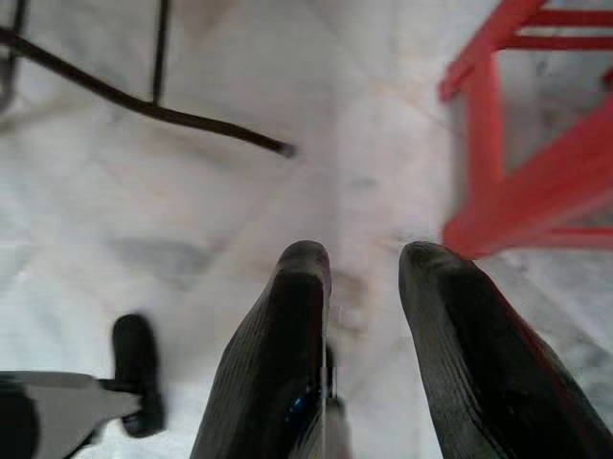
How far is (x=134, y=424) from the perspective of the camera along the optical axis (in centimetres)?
60.3

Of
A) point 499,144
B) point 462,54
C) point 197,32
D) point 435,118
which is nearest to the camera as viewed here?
point 499,144

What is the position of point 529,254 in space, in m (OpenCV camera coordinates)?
(0.378, 0.049, 0.658)

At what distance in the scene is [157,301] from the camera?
670mm

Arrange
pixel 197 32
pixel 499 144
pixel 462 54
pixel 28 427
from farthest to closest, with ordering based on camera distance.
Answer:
pixel 197 32
pixel 462 54
pixel 499 144
pixel 28 427

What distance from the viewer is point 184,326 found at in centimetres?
66.0

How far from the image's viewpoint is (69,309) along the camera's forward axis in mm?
676

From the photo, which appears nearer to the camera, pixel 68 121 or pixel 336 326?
pixel 336 326

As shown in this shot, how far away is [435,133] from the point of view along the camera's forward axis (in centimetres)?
71.2

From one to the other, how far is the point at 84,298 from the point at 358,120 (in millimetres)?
593

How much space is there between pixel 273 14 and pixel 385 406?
2.689 ft

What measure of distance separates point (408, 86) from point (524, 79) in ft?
0.777

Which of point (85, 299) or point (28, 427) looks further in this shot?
point (85, 299)

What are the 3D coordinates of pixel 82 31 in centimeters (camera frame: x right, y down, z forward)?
(-50.0, -43.3, 85.0)

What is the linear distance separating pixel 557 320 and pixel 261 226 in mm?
524

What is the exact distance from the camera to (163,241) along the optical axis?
0.693 meters

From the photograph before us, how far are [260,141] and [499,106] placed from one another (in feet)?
1.250

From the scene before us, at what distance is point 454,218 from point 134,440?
25.07 inches

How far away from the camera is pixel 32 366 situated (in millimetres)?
660

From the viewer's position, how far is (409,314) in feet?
0.313

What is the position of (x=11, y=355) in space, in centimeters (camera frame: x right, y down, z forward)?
(-51.6, 22.5, 66.7)

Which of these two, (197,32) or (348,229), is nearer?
(348,229)

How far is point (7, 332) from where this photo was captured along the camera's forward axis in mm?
675
